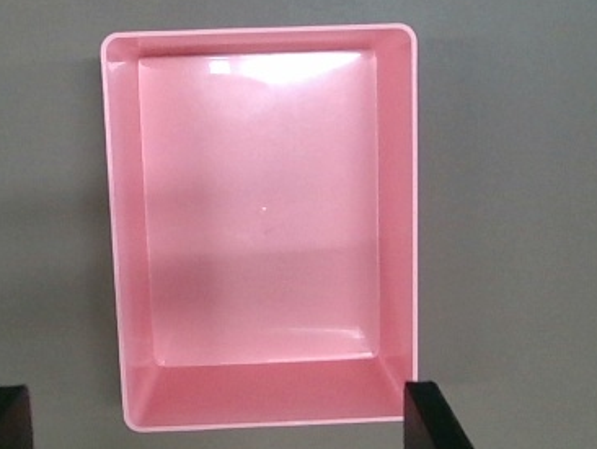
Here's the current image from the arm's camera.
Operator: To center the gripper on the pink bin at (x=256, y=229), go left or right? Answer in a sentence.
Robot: To line up with the pink bin at (x=256, y=229), the gripper must shift right.
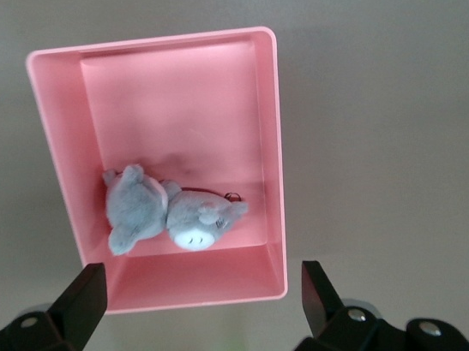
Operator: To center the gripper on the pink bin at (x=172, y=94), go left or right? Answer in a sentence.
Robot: To line up with the pink bin at (x=172, y=94), the gripper must shift left.
